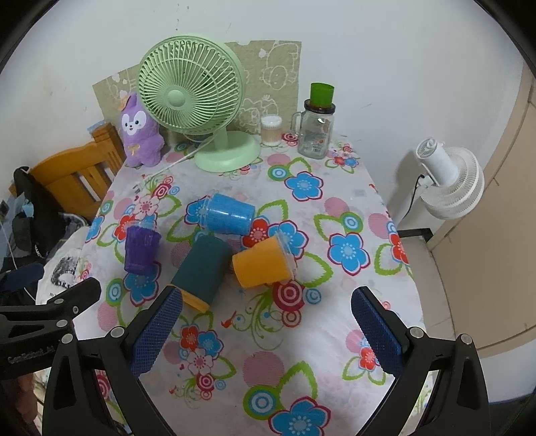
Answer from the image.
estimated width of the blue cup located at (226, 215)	8.1 cm.
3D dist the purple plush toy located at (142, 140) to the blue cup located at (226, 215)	35.9 cm.
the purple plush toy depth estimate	43.8 cm.
